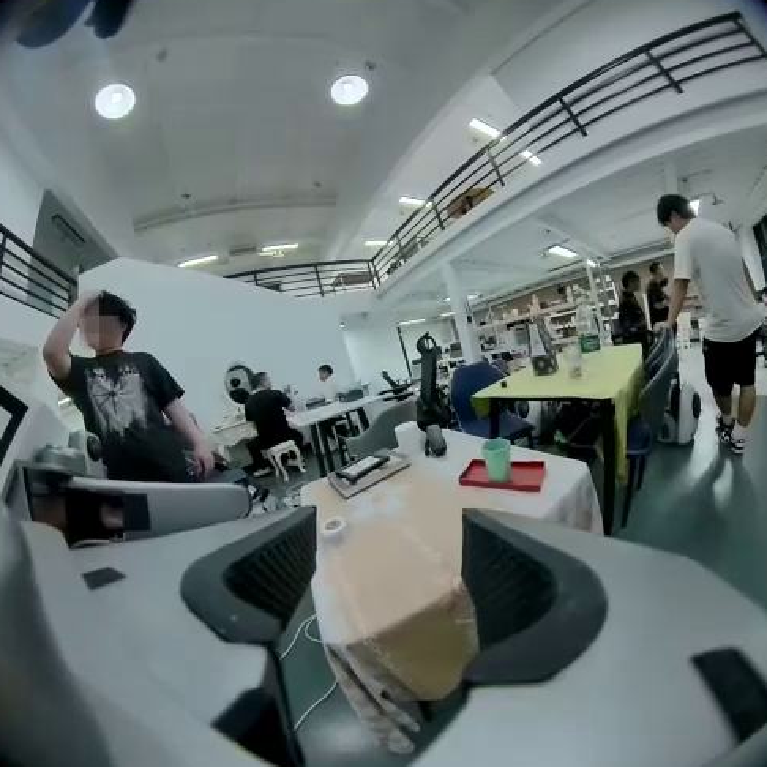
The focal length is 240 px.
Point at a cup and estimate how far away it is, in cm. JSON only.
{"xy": [497, 458], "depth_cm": 48.1}
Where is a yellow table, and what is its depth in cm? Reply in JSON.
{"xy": [591, 371], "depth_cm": 82.0}
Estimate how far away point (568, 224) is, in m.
2.814
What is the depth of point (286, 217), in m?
4.373
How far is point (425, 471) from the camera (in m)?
0.670
